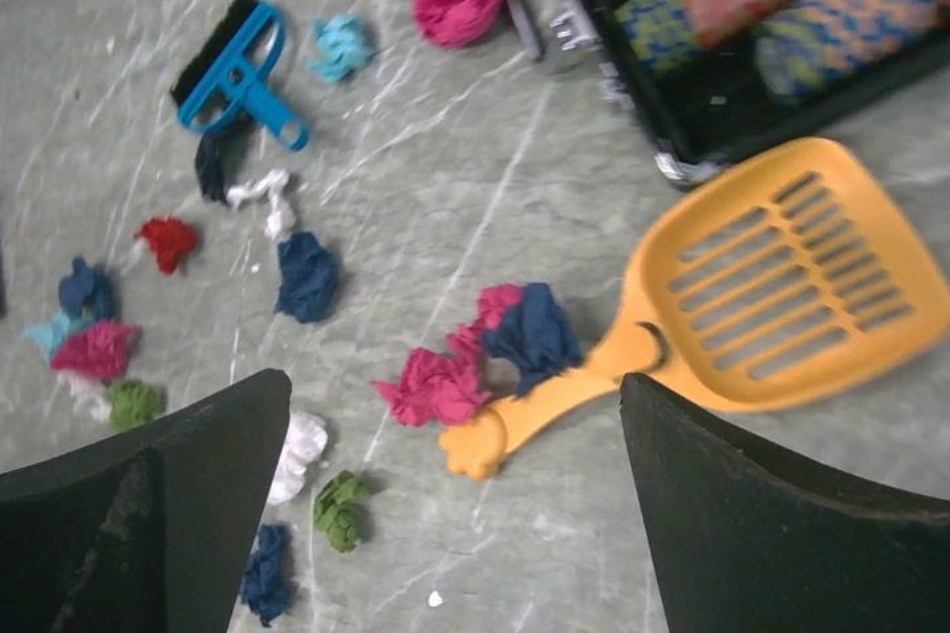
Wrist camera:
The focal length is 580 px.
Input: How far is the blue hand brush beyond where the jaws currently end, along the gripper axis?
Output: 31.2 centimeters
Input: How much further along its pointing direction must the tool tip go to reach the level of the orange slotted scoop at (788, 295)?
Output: 9.9 centimeters
